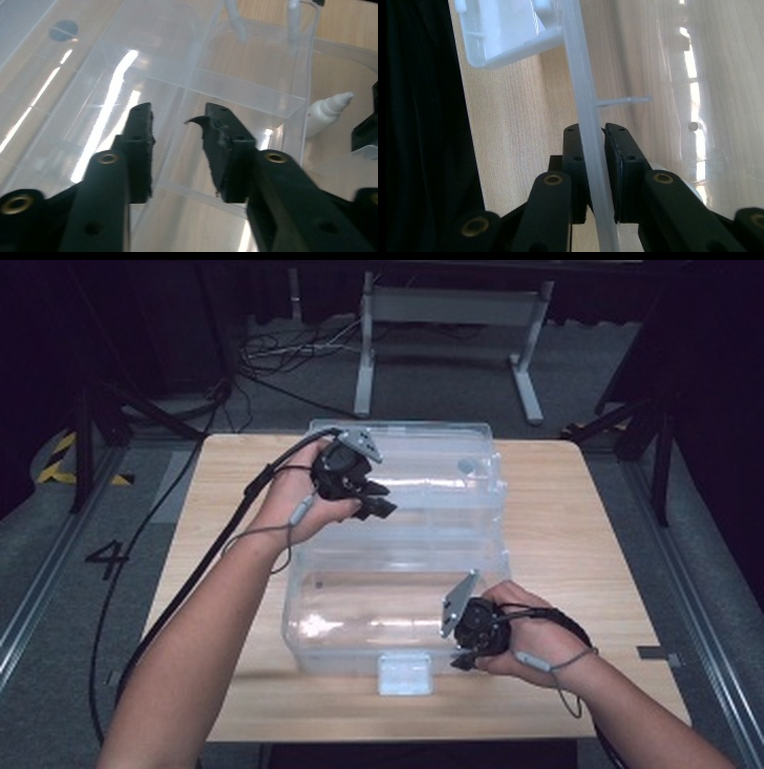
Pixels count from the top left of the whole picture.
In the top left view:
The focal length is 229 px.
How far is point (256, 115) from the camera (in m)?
0.312
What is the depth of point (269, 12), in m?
0.395
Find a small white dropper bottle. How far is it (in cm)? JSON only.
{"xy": [326, 109], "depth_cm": 24.5}
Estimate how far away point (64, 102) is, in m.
0.325
